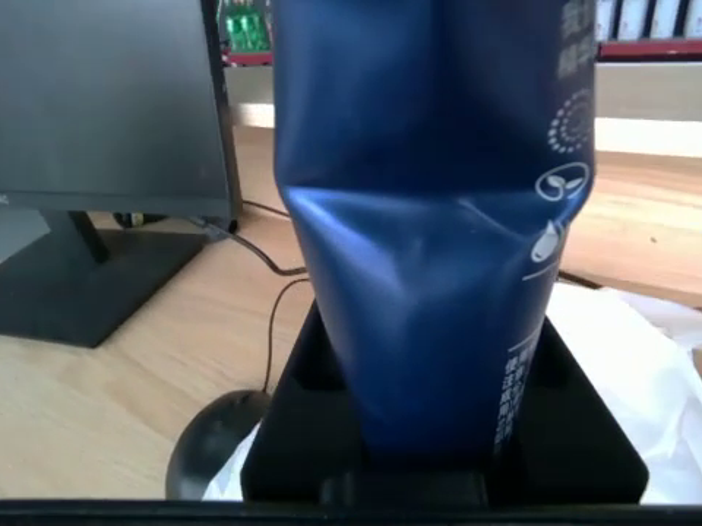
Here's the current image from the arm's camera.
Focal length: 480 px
(1) Need depth of the spot at pixel (610, 453) from the camera. Answer in cm.
Solution: 6.8 centimetres
(2) What distance separates the spot at pixel (234, 439) from the camera, in cm?
Solution: 29.3 centimetres
(3) Where in the image do you see a blue tube, and how far from the camera (in cm)?
Solution: (427, 235), 5.0 centimetres
